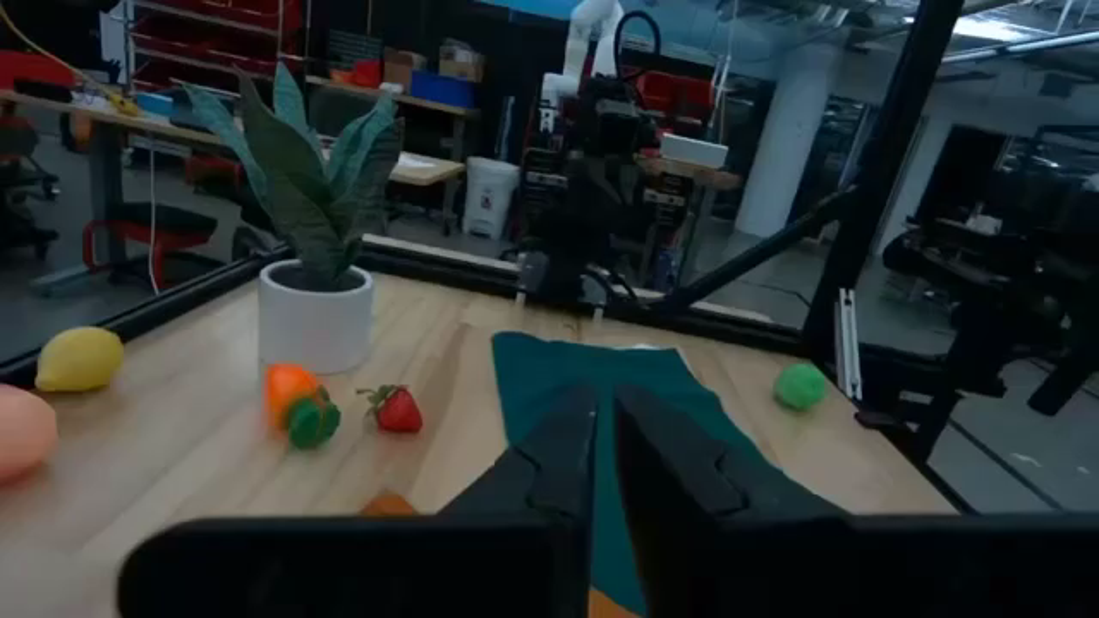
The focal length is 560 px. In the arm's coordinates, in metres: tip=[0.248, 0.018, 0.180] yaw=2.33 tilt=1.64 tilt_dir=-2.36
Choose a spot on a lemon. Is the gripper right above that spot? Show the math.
Lemon: pixel (81, 352)
Spot straight below the gripper: below the picture
Offset right in the picture ≈ -0.314 m
Offset up in the picture ≈ 0.258 m
Picture right, in the arm's axes = (cos(yaw), sin(yaw)) = (cos(2.33), sin(2.33)) = (-0.688, 0.725)
Picture up, in the arm's axes = (-sin(yaw), cos(yaw)) = (-0.725, -0.688)
Move = offset right * picture right + offset up * picture up = -0.314 * (-0.688, 0.725) + 0.258 * (-0.725, -0.688) = (0.029, -0.405) m
New position = tip + move = (0.248, 0.018) + (0.029, -0.405) = (0.277, -0.387) m
Length of the move = sqrt(0.029^2 + (-0.405)^2) = 0.406 m
Lined up (within 0.02 m)? 0.406 >= 0.02, so no
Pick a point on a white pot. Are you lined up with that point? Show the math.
White pot: pixel (315, 323)
Spot straight below the gripper: below the picture
Offset right in the picture ≈ -0.187 m
Offset up in the picture ≈ 0.342 m
Picture right, in the arm's axes = (cos(yaw), sin(yaw)) = (cos(2.33), sin(2.33)) = (-0.688, 0.725)
Picture up, in the arm's axes = (-sin(yaw), cos(yaw)) = (-0.725, -0.688)
Move = offset right * picture right + offset up * picture up = -0.187 * (-0.688, 0.725) + 0.342 * (-0.725, -0.688) = (-0.119, -0.371) m
New position = tip + move = (0.248, 0.018) + (-0.119, -0.371) = (0.129, -0.353) m
Length of the move = sqrt((-0.119)^2 + (-0.371)^2) = 0.390 m
Lined up (within 0.02 m)? 0.390 >= 0.02, so no
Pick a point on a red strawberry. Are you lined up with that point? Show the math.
Red strawberry: pixel (395, 409)
Spot straight below the gripper: below the picture
Offset right in the picture ≈ -0.098 m
Offset up in the picture ≈ 0.280 m
Picture right, in the arm's axes = (cos(yaw), sin(yaw)) = (cos(2.33), sin(2.33)) = (-0.688, 0.725)
Picture up, in the arm's axes = (-sin(yaw), cos(yaw)) = (-0.725, -0.688)
Move = offset right * picture right + offset up * picture up = -0.098 * (-0.688, 0.725) + 0.280 * (-0.725, -0.688) = (-0.136, -0.264) m
New position = tip + move = (0.248, 0.018) + (-0.136, -0.264) = (0.112, -0.246) m
Length of the move = sqrt((-0.136)^2 + (-0.264)^2) = 0.297 m
Lined up (within 0.02 m)? 0.297 >= 0.02, so no
